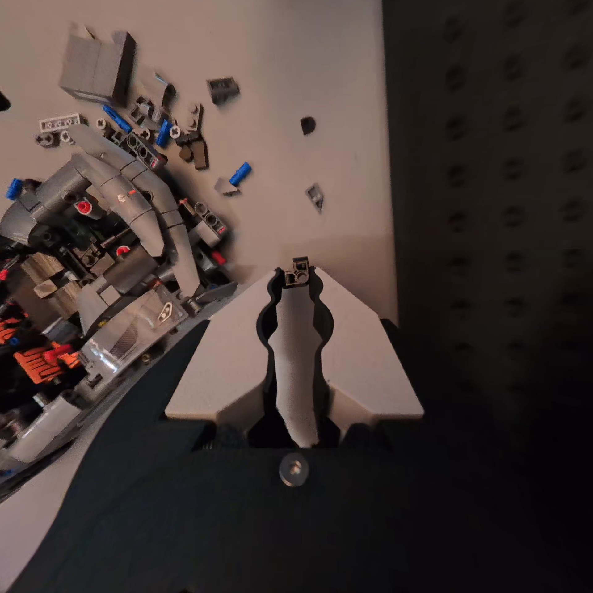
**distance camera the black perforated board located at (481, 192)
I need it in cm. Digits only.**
11.8

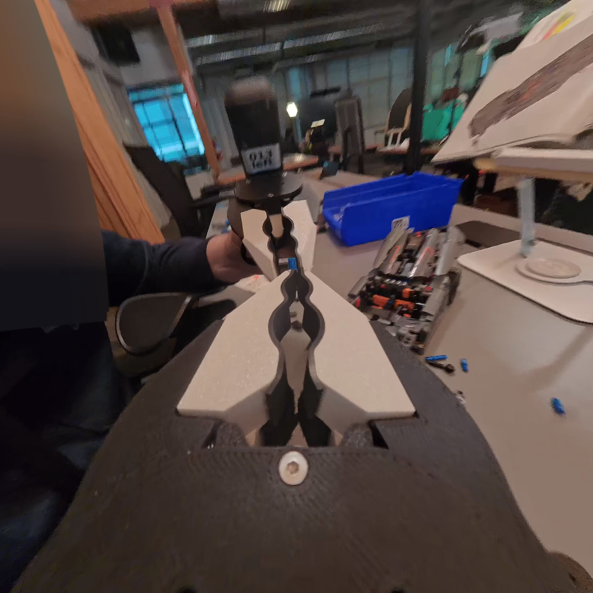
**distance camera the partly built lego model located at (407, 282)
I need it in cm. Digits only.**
35.4

